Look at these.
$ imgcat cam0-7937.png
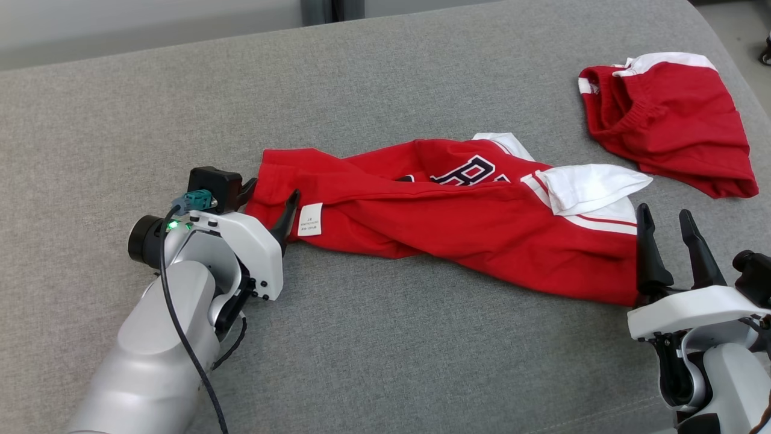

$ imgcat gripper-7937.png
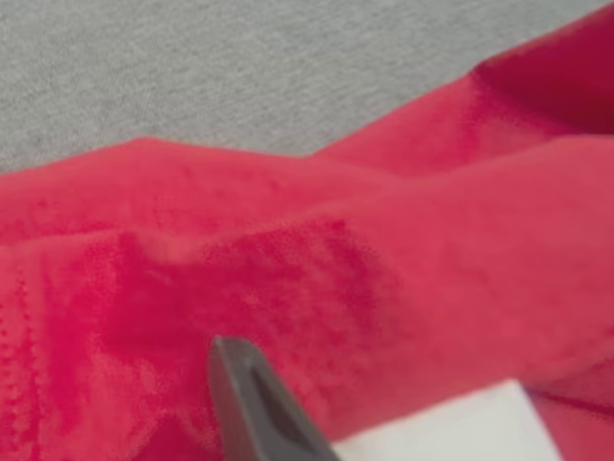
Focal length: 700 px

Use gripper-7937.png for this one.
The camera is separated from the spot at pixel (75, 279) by 11.3 cm.
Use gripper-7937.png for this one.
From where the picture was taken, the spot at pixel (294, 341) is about 10.9 cm away.
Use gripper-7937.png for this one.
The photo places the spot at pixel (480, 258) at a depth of 11.7 cm.
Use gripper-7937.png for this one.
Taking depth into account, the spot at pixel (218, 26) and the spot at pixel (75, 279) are 11.4 cm apart.
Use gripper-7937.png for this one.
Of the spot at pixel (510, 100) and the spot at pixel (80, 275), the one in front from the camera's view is the spot at pixel (80, 275).
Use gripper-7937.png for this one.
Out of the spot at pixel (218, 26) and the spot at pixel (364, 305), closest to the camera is the spot at pixel (364, 305).
